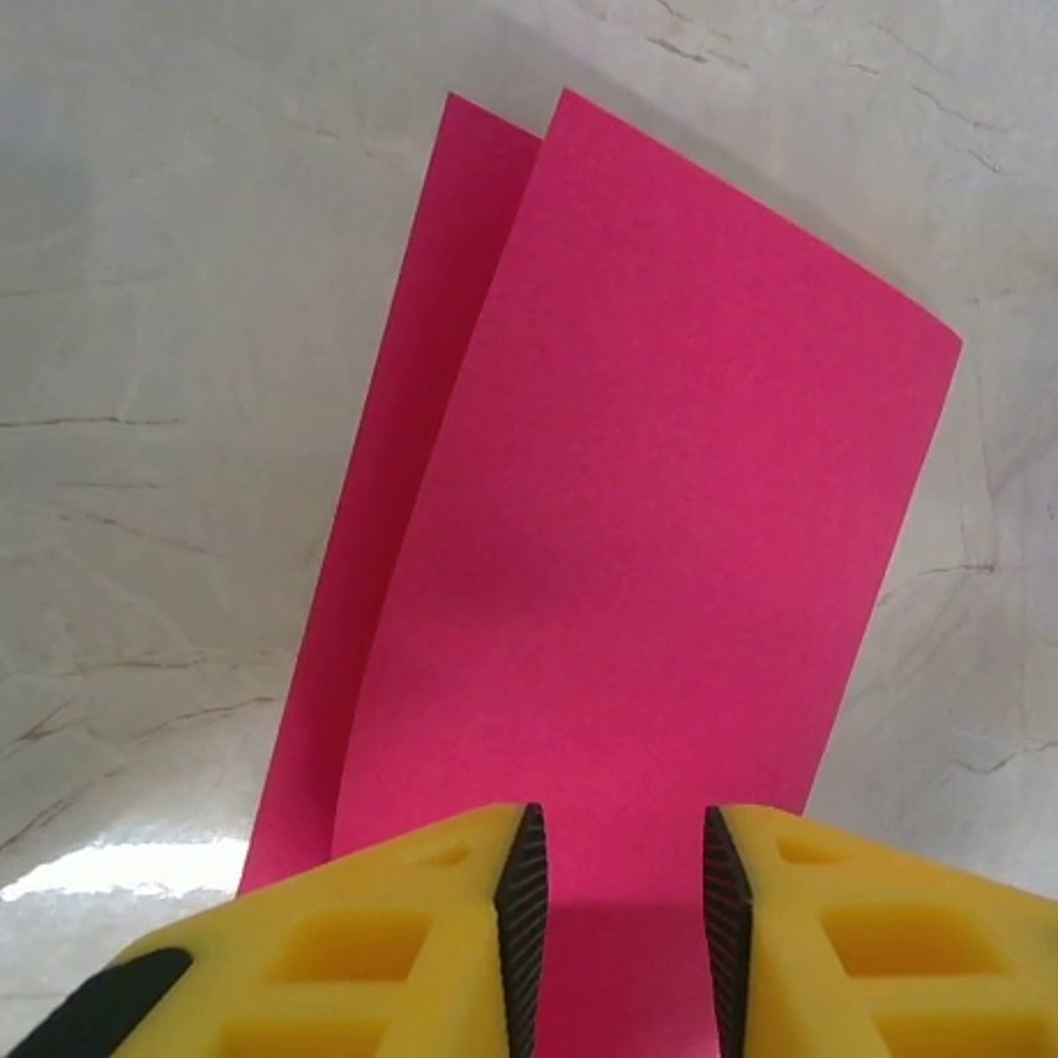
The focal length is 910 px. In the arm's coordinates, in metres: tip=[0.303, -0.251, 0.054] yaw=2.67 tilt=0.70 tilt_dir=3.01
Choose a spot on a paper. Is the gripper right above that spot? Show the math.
Paper: pixel (688, 429)
Where the gripper would land: (454, 725)
Error right in the image ≈ 0.039 m
Error up in the image ≈ 0.037 m
Image right, in the arm's axes = (cos(yaw), sin(yaw)) = (cos(2.67), sin(2.67)) = (-0.891, 0.454)
Image up, in the arm's axes = (-sin(yaw), cos(yaw)) = (-0.454, -0.891)
Move = error right × image right + error up × image up = 0.039 × (-0.891, 0.454) + 0.037 × (-0.454, -0.891) = (-0.052, -0.015) m
Target = tip + move = (0.303, -0.251) + (-0.052, -0.015) = (0.251, -0.266) m
Length of the move = √((-0.052)² + (-0.015)²) = 0.054 m
Lined up (within 0.02 m)? 0.054 ≥ 0.02, so no
